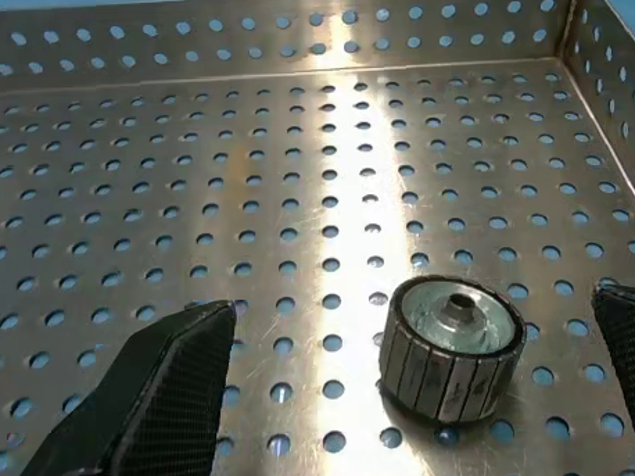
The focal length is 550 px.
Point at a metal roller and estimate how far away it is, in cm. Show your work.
Position in the image: (452, 336)
Endpoints: (422, 415), (472, 282)
Span in the image = √((472 - 422)² + (415 - 282)²) = 142 px
True span ≈ 3.7 cm
Distance = focal length × true span / span in the image = 550 × 3.7 / 142 = 14.3 cm
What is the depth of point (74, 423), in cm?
6.4
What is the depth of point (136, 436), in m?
0.064
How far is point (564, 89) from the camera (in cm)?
24.6
